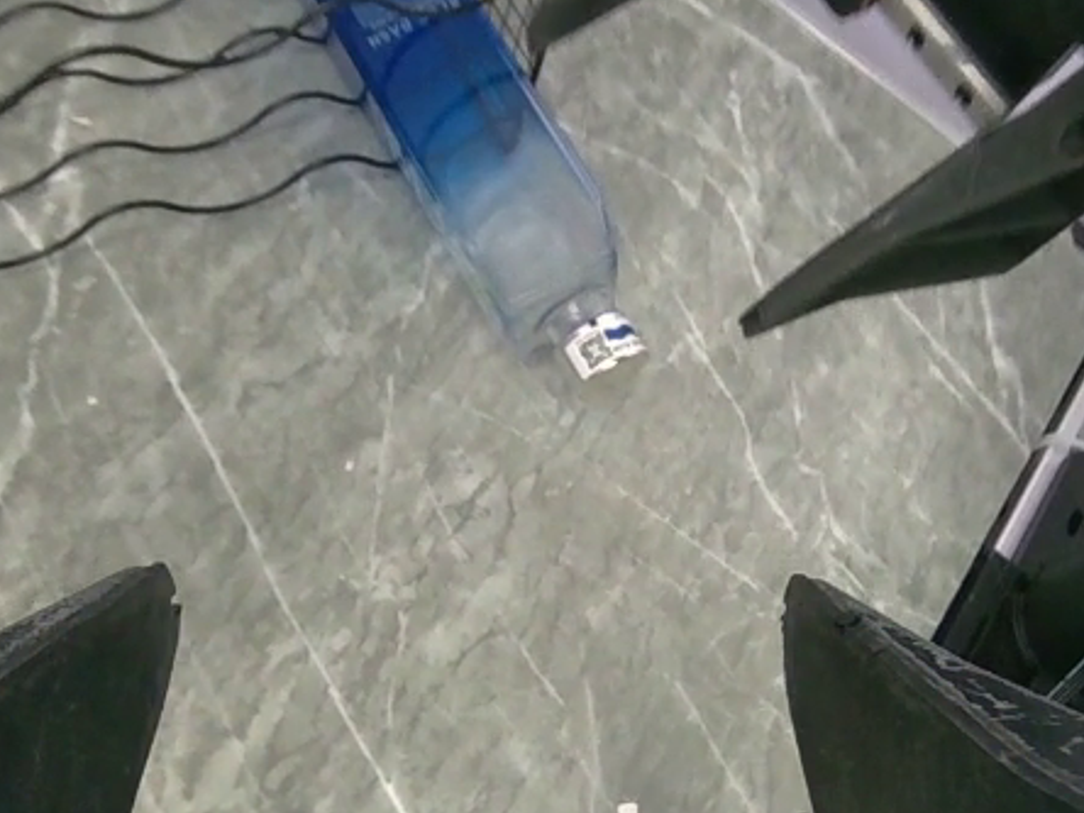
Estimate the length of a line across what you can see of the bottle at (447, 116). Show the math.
Physical size ≈ 6.4 cm
Edge pixels: (391, 148), (525, 73)
Size in pixels = √((525 − 391)² + (148 − 73)²) = 154 px
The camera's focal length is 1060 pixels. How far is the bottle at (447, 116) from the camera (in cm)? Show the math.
Depth = focal length × physical size ÷ size in pixels = 1060 × 6.4 ÷ 154 = 44.1 cm
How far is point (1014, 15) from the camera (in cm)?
25.4
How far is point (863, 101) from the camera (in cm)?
60.6
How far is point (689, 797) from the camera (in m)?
0.430
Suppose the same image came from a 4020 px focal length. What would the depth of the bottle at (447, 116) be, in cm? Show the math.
Depth = focal length × physical size ÷ size in pixels = 4020 × 6.4 ÷ 154 = 167.1 cm
